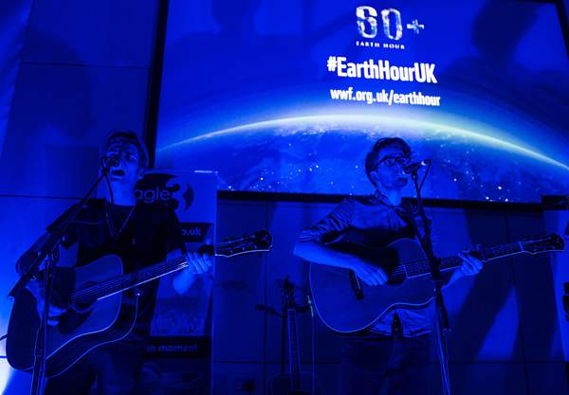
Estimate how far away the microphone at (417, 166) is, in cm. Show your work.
Edge pixels: (404, 169), (431, 162)
Real size across the line of sight ≈ 13.2 cm
Size in pixels = sqrt((431 - 404)^2 + (169 - 162)^2) = 28 px
Focal length ≈ 530 px
Distance from the camera = focal length * real size / size in pixels = 530 * 13.2 / 28 = 249.9 cm
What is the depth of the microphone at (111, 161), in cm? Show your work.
Edge pixels: (103, 163), (120, 158)
Real size across the line of sight ≈ 9.0 cm
Size in pixels = sqrt((120 - 103)^2 + (163 - 158)^2) = 18 px
Distance from the camera = focal length * real size / size in pixels = 530 * 9.0 / 18 = 265.0 cm
